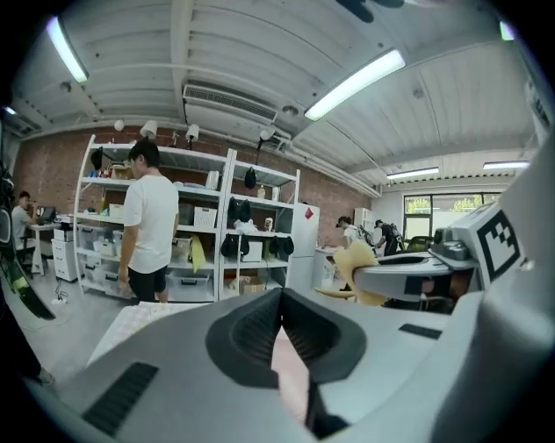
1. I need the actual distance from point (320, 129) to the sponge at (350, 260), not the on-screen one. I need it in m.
Just about 2.53 meters.
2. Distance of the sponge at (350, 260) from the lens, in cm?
I'd say 14 centimeters.
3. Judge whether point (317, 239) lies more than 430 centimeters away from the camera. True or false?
False.
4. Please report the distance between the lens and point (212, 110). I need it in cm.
Around 134 centimeters.
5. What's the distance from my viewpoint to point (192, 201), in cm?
179 centimeters or so.
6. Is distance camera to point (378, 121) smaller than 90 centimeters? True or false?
False.
